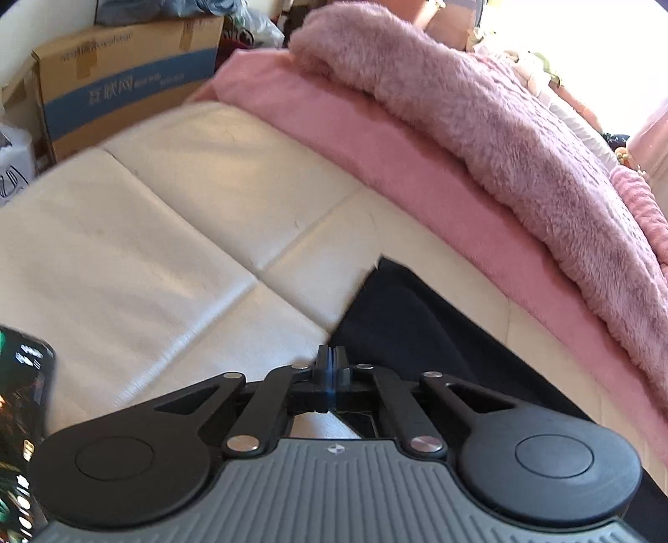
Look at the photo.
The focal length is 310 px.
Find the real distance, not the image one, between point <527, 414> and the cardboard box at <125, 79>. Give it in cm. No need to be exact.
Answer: 109
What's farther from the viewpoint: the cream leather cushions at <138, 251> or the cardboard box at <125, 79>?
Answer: cardboard box
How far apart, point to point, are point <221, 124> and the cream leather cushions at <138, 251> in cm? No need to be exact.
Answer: 19
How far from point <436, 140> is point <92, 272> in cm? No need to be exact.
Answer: 37
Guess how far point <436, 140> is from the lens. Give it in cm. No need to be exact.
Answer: 33
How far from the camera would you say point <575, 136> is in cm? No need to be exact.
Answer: 125
